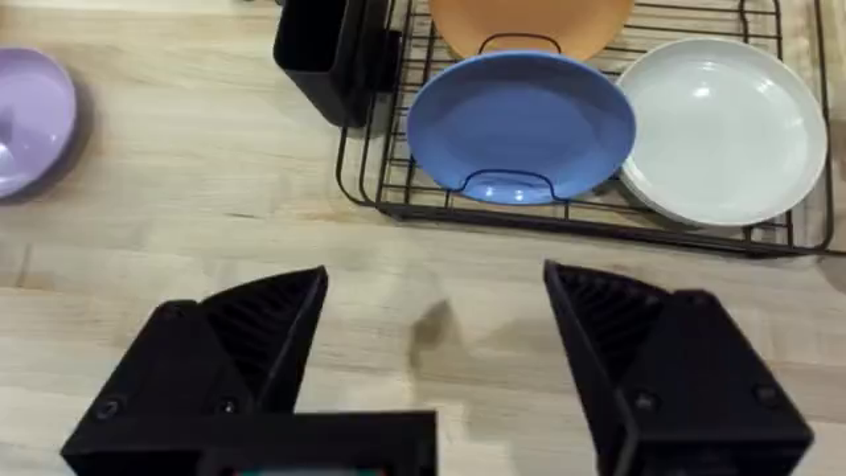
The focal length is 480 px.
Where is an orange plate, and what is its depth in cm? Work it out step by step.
Location: (530, 20)
Endpoints: (436, 30), (621, 30)
Apparent span = 621 − 436 = 185 px
Real span ≈ 16.6 cm
Depth = focal length × real span / apparent span = 480 × 16.6 / 185 = 43.1 cm
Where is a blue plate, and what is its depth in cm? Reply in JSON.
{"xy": [520, 126], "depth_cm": 39.1}
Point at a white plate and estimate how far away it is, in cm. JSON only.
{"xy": [722, 126], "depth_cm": 43.7}
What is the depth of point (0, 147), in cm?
51.4
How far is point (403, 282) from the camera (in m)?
0.45
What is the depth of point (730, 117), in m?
0.44
